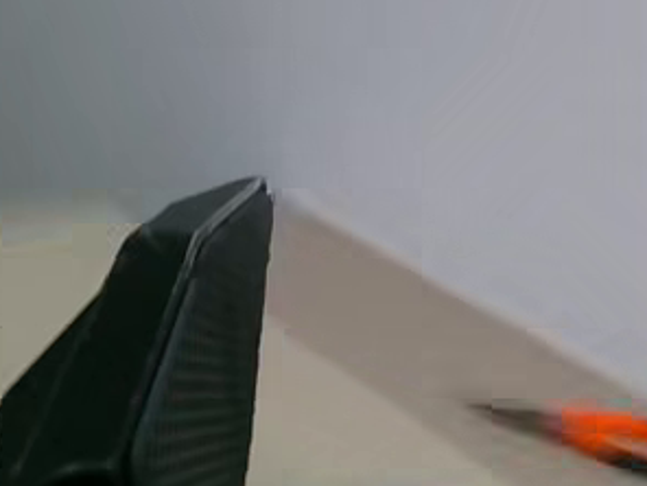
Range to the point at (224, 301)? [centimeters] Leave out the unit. 8.2
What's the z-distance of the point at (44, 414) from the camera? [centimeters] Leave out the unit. 6.6
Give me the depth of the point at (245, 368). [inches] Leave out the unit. 3.5
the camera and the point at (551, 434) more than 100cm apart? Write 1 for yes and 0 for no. 0
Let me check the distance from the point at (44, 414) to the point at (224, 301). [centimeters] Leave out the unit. 2.0
